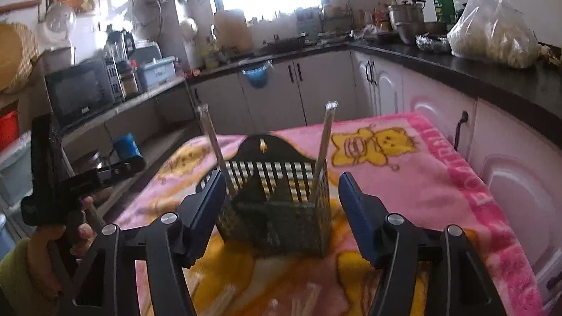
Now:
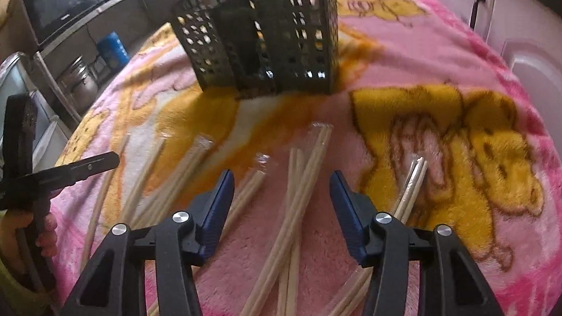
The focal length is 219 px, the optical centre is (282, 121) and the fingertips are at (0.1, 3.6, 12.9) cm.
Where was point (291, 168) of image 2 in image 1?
[293, 311]
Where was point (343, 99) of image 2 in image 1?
[332, 262]
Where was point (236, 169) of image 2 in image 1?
[256, 309]
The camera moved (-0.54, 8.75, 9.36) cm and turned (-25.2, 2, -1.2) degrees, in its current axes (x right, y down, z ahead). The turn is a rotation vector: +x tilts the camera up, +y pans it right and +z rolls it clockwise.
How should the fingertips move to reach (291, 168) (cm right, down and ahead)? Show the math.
Match in image 1: (293, 311)
Lens distortion: too large to triangulate
Estimated depth ≈ 16.9 cm
Right of the camera = (x - centre x) · depth / focal length = (291 - 282) · 16.9 / 219 = 0.7 cm
Down from the camera = (y - centre y) · depth / focal length = (168 - 121) · 16.9 / 219 = 3.6 cm
Offset = (right, down, depth) - fingertips = (0.7, 3.6, 16.9) - (0.1, 3.6, 12.9) = (0.6, 0.0, 4.0) cm
If I closed now, would that point be between the fingertips? no
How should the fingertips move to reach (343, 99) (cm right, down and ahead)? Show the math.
Match in image 1: (332, 262)
Lens distortion: too large to triangulate
Estimated depth ≈ 19.9 cm
Right of the camera ≈ 5.8 cm
Down from the camera ≈ -2.0 cm
Offset = (right, down, depth) - fingertips = (5.8, -2.0, 19.9) - (0.1, 3.6, 12.9) = (5.7, -5.6, 7.0) cm
If I closed now, would that point be between the fingertips? no
